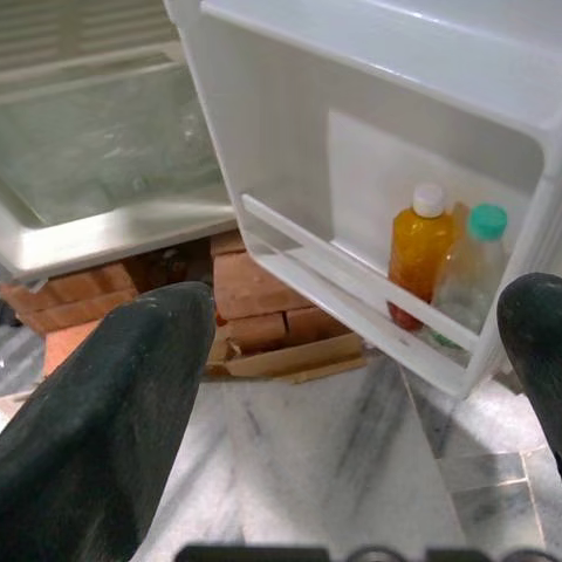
Q: is the green cap at [486, 223] thinner than 53 mm across
Answer yes or no.
A: Yes
Q: Let me know whether the white cap at [429, 204] exceeds 13 mm in width. Answer yes or no.
A: Yes
